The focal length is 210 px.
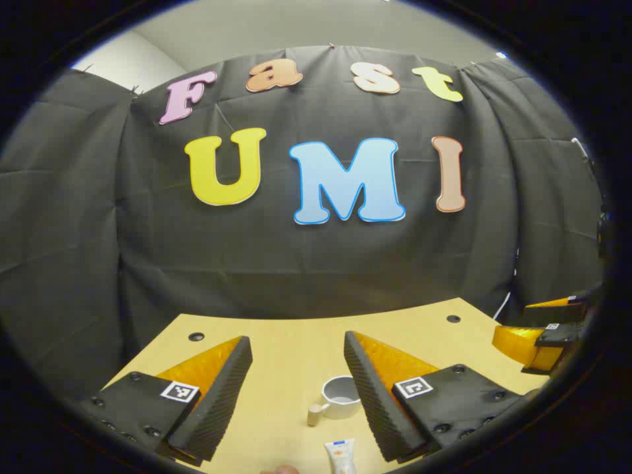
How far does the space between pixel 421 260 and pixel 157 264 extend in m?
1.154

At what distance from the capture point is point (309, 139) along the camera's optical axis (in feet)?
2.364

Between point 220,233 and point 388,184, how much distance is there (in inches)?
27.03

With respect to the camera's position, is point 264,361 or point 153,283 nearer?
point 264,361

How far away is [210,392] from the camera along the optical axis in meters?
0.059

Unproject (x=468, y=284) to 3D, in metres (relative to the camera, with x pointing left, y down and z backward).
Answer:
(-0.708, 0.236, -0.761)

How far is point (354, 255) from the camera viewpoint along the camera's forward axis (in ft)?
2.558

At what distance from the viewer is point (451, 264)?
0.759m

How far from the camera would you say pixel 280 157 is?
742mm

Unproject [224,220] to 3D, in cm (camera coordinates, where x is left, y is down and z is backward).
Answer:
(36.1, -7.5, -78.0)

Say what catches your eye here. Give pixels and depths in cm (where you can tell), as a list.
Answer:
- toothpaste (340, 455)
- desktop (289, 368): 45.9 cm
- cup (340, 395): 32.3 cm

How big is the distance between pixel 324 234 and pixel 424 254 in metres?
0.413

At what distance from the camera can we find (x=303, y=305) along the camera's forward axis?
80.6 centimetres

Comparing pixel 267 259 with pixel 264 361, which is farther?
pixel 267 259

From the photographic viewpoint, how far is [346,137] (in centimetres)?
71.4

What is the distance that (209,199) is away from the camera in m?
0.758

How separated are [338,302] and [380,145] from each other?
71.1 cm
